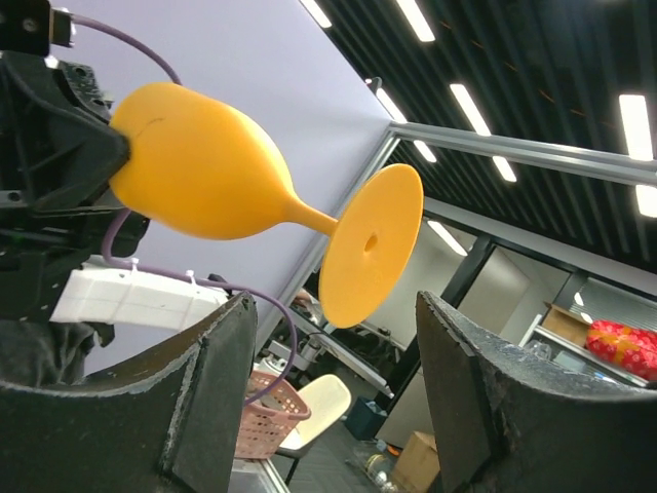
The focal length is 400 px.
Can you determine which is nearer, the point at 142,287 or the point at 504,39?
the point at 142,287

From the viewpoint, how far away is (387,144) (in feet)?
3.116

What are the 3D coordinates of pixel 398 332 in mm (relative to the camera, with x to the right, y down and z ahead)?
(743, 971, 4580)

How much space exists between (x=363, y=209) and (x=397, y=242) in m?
0.037

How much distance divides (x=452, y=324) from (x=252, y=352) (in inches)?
2.90

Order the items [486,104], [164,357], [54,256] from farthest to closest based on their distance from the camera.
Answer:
[486,104], [54,256], [164,357]

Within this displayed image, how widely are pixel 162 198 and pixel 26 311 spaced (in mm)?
201

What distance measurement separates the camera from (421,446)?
9.847 feet

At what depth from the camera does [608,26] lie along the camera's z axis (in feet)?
5.612

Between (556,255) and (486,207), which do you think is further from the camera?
(486,207)

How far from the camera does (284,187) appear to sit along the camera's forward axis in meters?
0.204

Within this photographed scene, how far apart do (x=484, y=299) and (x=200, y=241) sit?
3941 mm

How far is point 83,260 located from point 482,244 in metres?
4.505

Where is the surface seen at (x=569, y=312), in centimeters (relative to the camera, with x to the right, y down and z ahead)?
(196.6, 54.7, 331.9)

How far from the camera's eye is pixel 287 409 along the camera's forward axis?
1131mm

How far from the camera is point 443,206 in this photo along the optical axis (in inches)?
190.17

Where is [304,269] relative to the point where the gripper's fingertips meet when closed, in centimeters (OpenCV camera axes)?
(-6.9, 3.3, 78.8)

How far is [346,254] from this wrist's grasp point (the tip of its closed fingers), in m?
0.018

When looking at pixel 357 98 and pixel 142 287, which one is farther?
pixel 357 98

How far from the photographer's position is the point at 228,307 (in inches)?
4.78

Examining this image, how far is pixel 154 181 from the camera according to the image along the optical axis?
21.2 centimetres

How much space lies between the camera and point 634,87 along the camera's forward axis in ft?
6.230

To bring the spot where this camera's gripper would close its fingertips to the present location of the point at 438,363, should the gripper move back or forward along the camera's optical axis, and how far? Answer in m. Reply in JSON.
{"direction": "back", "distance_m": 0.035}

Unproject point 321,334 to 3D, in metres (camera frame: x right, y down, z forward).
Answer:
(-0.032, 0.231, 1.067)

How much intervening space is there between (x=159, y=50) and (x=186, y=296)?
1.390 ft

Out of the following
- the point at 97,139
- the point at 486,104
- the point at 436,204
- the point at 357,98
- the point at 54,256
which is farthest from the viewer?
the point at 436,204

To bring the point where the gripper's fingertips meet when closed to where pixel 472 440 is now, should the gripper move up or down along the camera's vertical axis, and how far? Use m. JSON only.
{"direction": "down", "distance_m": 0.023}
